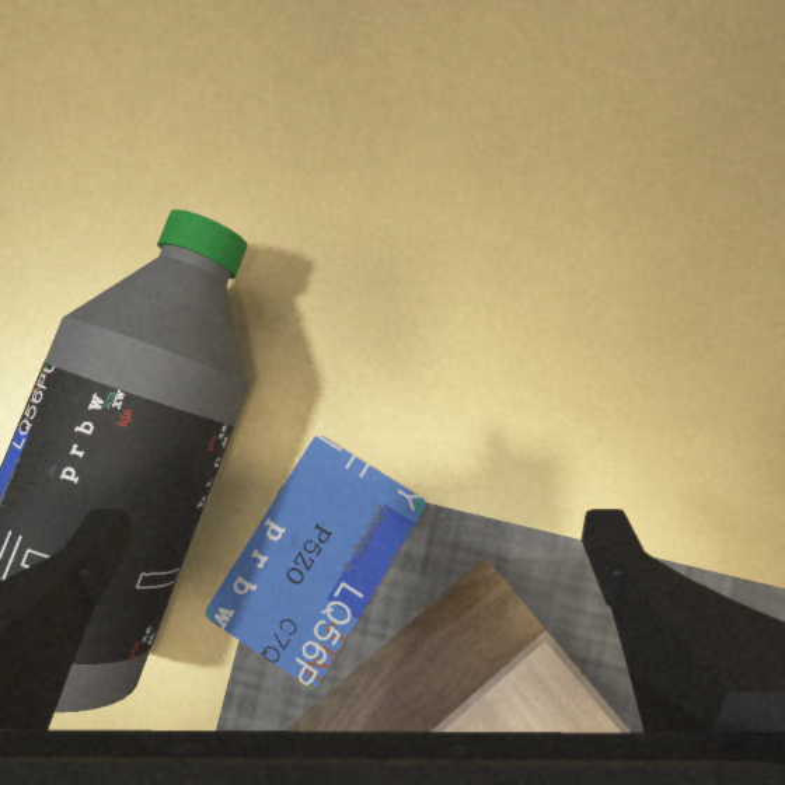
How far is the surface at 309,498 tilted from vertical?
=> 90°
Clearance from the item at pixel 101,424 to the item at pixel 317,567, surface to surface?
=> 1.8 centimeters
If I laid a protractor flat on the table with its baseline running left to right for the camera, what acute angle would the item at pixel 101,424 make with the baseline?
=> 71°
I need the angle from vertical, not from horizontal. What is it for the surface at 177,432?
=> 41°
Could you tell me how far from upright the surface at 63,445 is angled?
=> 87°
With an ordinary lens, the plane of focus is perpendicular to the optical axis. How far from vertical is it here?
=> 82°
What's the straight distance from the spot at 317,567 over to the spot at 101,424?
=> 10.2 centimeters
